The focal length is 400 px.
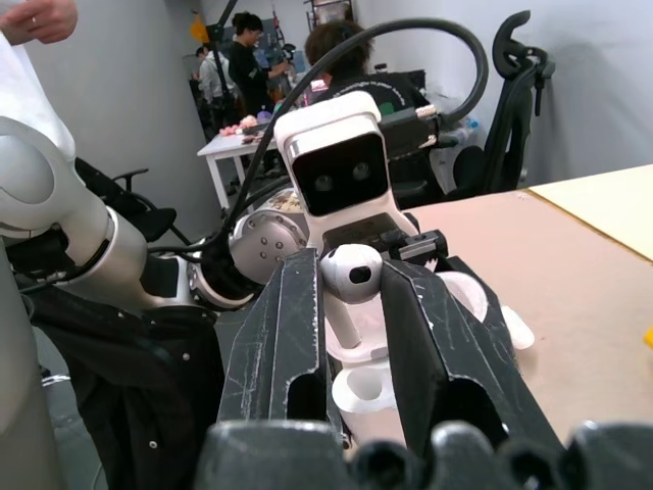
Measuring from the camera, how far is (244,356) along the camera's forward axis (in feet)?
0.207

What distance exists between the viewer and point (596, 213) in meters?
0.573

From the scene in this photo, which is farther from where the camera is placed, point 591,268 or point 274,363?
point 591,268

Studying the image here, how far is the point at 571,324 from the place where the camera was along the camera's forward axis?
375 millimetres

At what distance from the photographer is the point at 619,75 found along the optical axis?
939 mm

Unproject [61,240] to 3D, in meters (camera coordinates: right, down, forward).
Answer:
(-0.162, 0.000, 0.249)

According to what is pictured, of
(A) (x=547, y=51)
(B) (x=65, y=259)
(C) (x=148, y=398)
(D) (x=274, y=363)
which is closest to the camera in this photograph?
(D) (x=274, y=363)

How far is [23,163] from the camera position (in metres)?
0.215

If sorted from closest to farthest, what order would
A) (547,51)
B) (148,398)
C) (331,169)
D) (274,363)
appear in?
(274,363) < (331,169) < (148,398) < (547,51)

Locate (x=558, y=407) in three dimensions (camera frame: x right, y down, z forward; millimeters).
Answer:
(178, 126, 299)

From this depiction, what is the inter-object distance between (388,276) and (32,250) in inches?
9.53

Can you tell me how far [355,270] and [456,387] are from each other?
42mm

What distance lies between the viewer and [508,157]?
1.189 metres

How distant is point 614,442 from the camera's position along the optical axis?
1.65 inches

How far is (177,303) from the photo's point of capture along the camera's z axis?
1.085 feet

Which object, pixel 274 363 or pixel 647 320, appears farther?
pixel 647 320

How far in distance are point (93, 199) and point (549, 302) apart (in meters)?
0.422

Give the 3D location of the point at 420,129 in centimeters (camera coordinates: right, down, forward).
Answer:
(4.5, -5.1, 18.3)

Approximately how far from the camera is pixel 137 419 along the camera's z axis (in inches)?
27.11

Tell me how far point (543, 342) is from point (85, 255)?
1.242 feet

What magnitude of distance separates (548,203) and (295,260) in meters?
0.658

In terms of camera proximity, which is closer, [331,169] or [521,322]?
[331,169]

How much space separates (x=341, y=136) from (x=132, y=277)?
214 millimetres
